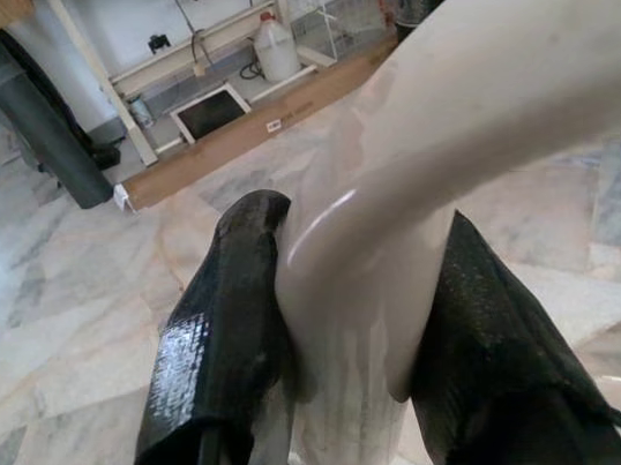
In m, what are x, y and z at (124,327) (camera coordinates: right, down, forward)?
(-0.455, 0.231, 1.124)

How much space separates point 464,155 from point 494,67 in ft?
0.043

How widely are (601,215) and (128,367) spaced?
107.5 cm

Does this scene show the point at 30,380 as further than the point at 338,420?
Yes

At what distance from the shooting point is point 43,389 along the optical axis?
105.4 centimetres

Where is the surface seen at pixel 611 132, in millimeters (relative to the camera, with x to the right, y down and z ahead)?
(45, -15, 71)

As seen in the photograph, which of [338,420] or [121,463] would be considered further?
[121,463]

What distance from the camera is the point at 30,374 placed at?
1.098 metres

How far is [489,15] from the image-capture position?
0.232ft

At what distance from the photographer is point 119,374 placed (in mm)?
1028

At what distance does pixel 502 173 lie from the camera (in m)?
0.076

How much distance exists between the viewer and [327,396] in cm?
7.5

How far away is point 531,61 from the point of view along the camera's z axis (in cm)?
6.5

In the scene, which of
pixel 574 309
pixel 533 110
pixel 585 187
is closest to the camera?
pixel 533 110

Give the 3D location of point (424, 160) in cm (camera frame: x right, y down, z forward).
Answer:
(1.8, -1.1, 7.5)

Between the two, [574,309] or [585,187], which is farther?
[585,187]

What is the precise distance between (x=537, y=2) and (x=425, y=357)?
0.175ft

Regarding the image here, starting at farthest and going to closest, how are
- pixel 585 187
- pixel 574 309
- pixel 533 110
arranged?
pixel 585 187 > pixel 574 309 > pixel 533 110

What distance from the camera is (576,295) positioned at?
89.7cm

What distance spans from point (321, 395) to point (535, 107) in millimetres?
53

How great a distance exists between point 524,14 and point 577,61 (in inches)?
0.41

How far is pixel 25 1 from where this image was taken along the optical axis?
114.4cm

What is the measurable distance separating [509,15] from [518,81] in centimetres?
1.0
